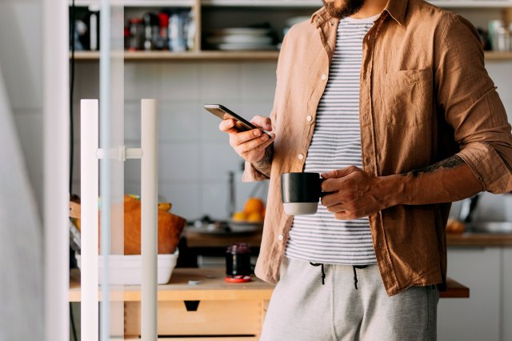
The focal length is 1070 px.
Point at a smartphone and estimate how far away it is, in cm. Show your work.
Location: (232, 115)
Opposite edges: (205, 104), (270, 135)
Size in pixels = sqrt((270 - 205)**2 + (135 - 104)**2) = 72 px
Physical size ~ 14.2 cm
Distance = focal length * physical size / size in pixels = 1070 * 14.2 / 72 = 211.0 cm
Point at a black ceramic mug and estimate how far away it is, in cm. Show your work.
Location: (301, 192)
Opposite edges: (298, 214), (303, 173)
Size in pixels = sqrt((303 - 298)**2 + (214 - 173)**2) = 41 px
Physical size ~ 8.2 cm
Distance = focal length * physical size / size in pixels = 1070 * 8.2 / 41 = 214.0 cm
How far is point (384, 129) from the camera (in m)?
2.195
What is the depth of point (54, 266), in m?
1.434
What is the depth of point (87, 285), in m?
1.668
